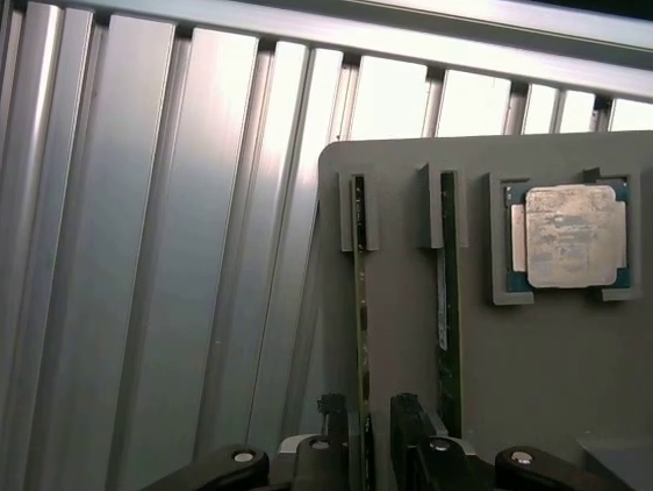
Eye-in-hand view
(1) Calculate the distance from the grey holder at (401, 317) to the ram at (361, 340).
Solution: Approximately 0.028m.
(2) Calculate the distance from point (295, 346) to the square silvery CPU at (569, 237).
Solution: Approximately 0.130m.
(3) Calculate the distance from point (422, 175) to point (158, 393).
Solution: Approximately 0.159m.
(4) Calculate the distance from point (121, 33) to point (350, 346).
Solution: Approximately 0.181m.
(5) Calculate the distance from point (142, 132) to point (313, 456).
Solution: Approximately 0.178m.
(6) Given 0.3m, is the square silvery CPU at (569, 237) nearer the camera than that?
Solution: Yep.
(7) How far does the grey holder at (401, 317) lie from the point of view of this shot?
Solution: It's about 0.206m away.
